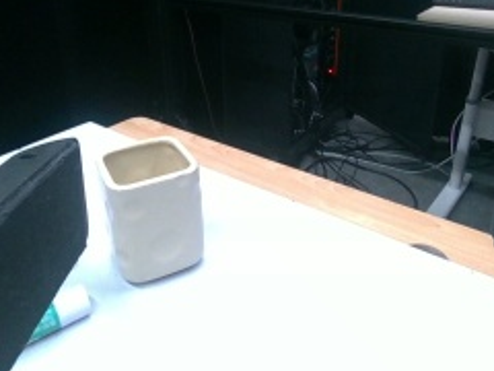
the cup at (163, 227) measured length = 12.7 cm
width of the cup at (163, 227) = 7.9 cm
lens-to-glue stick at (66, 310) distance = 36.3 cm
